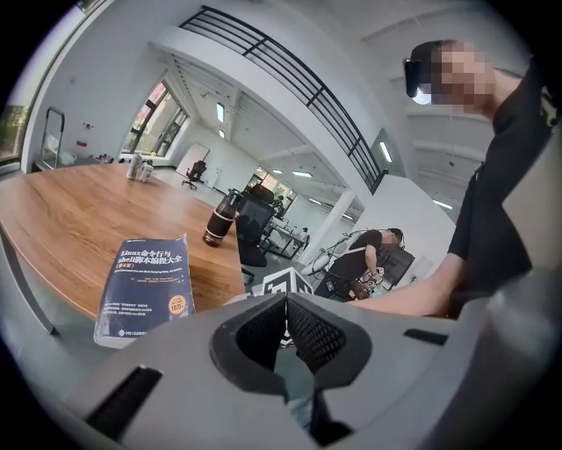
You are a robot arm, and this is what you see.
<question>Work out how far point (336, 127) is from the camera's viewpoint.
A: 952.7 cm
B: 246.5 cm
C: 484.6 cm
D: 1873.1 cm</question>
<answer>B</answer>
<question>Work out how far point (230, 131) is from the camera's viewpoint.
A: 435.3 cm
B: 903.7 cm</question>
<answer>A</answer>
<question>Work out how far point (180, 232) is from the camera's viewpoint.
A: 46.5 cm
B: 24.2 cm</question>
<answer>A</answer>
